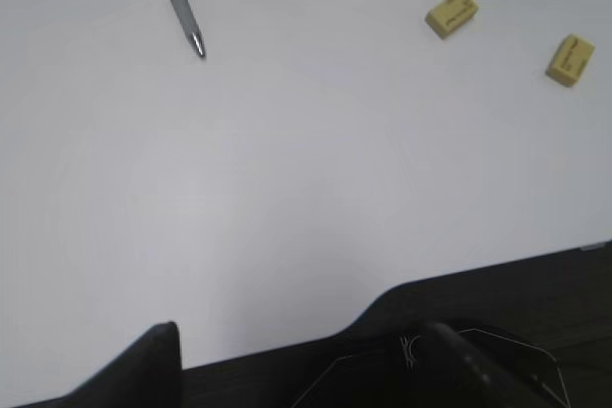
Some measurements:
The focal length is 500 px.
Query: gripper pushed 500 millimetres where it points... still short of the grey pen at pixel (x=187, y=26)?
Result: No.
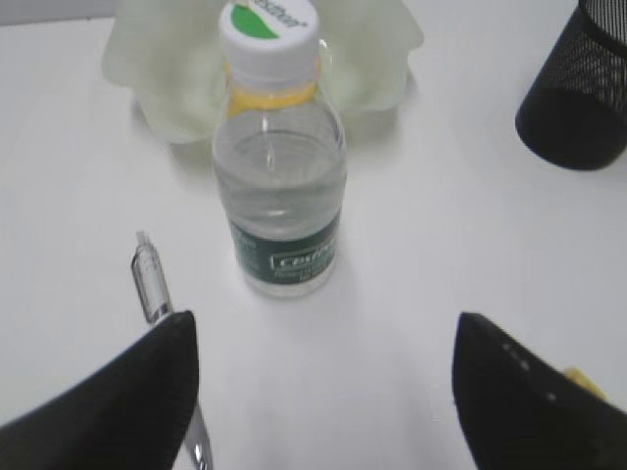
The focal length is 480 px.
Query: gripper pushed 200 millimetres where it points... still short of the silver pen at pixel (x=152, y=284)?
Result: No.
